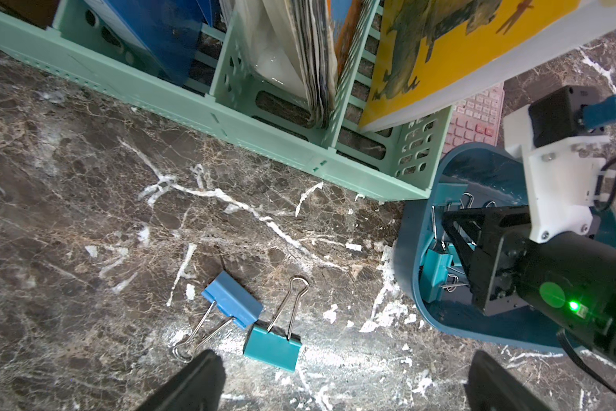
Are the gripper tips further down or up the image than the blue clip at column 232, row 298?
down

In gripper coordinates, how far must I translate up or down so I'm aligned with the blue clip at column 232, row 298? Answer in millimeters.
77 mm down

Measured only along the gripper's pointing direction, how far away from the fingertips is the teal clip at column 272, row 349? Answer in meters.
0.106 m

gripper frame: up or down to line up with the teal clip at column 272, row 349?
down

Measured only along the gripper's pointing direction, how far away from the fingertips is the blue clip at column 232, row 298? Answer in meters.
0.112 m

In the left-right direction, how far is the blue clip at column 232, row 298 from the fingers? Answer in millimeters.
96 mm to the left

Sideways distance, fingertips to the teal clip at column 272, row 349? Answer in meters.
0.066 m to the left

